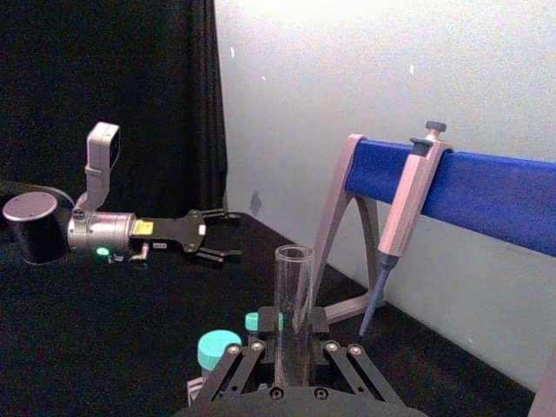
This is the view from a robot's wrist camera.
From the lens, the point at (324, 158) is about 683 mm away.
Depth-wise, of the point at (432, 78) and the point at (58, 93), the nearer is the point at (432, 78).
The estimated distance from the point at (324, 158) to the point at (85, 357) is 511 mm.
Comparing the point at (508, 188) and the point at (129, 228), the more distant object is the point at (129, 228).
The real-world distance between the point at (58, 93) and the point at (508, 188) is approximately 1014 mm.
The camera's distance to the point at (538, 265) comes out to 377 mm.
